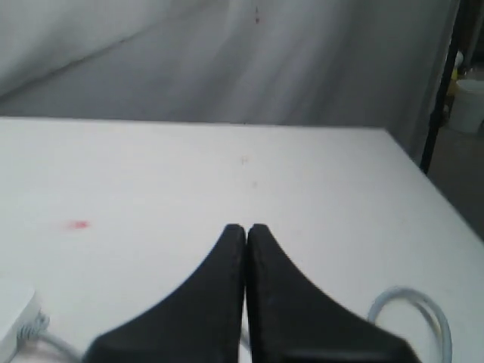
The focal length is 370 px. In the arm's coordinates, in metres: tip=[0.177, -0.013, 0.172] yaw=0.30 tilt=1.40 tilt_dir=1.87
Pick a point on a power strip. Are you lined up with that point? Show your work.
Power strip: pixel (19, 304)
Going straight down, the gripper lands: below the picture
Gap right in the picture ~ -0.169 m
Gap up in the picture ~ 0.115 m
Picture right, in the arm's axes = (cos(yaw), sin(yaw)) = (cos(0.30), sin(0.30)) = (0.955, 0.296)
Picture up, in the arm's axes = (-sin(yaw), cos(yaw)) = (-0.296, 0.955)
Move = gap right * picture right + gap up * picture up = -0.169 * (0.955, 0.296) + 0.115 * (-0.296, 0.955) = (-0.195, 0.060) m
Target = tip + move = (0.177, -0.013) + (-0.195, 0.060) = (-0.018, 0.047) m
Distance to move = sqrt((-0.195)**2 + 0.060**2) = 0.204 m
Lined up (within 0.02 m)? 0.204 >= 0.02, so no
